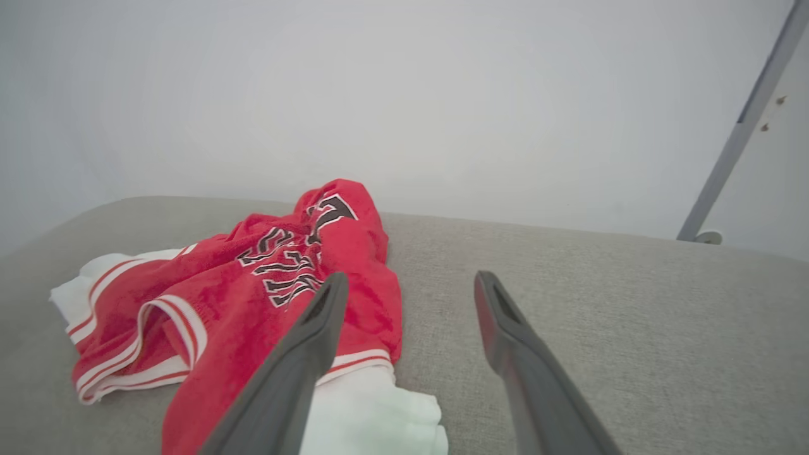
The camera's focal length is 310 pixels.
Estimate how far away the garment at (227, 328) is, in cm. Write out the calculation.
Actual span ≈ 24.5 cm
Edge pixels: (72, 379), (394, 274)
Span in the image = √((394 − 72)² + (379 − 274)²) = 339 px
Distance from the camera = focal length × actual span ÷ span in the image = 310 × 24.5 ÷ 339 = 22.4 cm
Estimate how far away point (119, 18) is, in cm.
50.4
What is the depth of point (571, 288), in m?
0.287
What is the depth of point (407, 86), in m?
0.469
